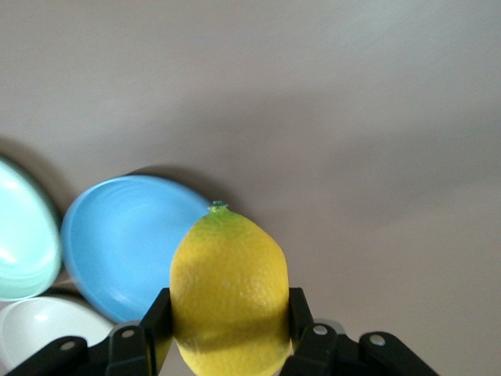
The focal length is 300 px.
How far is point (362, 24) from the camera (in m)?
0.233
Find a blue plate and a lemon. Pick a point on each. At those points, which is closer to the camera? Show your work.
Blue plate: at (124, 229), depth ≈ 33.1 cm
Lemon: at (228, 272), depth ≈ 13.2 cm
Depths: 13.2 < 33.1
Closer: lemon
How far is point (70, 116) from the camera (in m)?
0.303
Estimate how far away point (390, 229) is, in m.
0.289
